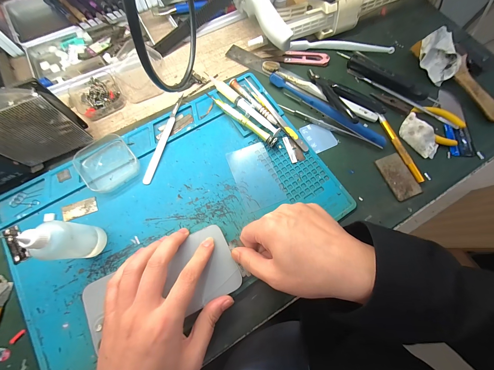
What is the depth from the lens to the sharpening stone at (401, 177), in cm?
27.6
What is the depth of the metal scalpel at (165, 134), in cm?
27.9
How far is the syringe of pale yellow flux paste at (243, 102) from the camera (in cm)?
29.4
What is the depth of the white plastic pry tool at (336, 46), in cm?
33.4
